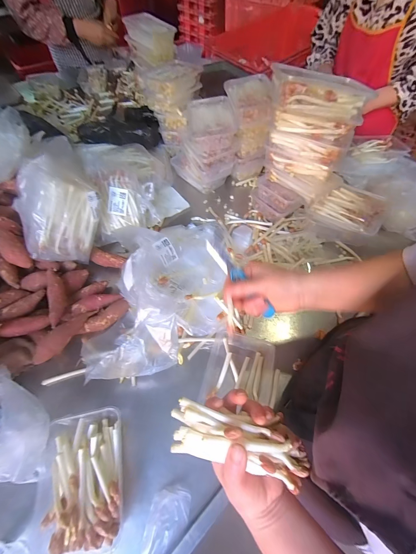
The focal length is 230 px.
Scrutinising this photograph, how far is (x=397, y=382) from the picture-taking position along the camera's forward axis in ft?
0.600

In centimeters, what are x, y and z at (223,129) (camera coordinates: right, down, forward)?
(3.9, -36.4, 57.7)

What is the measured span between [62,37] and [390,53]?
1321 mm

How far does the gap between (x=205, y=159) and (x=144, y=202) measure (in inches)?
7.35

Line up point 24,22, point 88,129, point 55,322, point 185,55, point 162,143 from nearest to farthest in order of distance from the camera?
point 55,322 → point 88,129 → point 162,143 → point 24,22 → point 185,55

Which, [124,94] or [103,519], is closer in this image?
[103,519]

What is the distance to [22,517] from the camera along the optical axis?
34.0 centimetres

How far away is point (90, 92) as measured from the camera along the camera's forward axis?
1.045 metres

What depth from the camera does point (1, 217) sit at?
0.505 meters

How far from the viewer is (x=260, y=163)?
68.9cm

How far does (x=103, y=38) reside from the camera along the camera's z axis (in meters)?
1.086

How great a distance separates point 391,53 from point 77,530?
52.43 inches

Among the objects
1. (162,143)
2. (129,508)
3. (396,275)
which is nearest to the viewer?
(396,275)

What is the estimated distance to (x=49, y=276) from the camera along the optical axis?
1.535 feet

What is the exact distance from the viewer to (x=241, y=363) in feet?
1.465

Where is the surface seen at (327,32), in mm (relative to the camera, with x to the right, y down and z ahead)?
(422, -866, 829)

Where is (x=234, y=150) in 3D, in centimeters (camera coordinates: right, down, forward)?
(6.9, -32.9, 61.0)

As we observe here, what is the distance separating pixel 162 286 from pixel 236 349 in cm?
20.2

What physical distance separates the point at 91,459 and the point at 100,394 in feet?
0.508

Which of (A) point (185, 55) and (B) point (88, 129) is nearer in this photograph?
(B) point (88, 129)

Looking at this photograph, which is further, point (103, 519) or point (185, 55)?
point (185, 55)

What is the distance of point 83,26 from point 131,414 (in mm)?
1558

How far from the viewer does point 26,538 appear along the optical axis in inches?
12.80
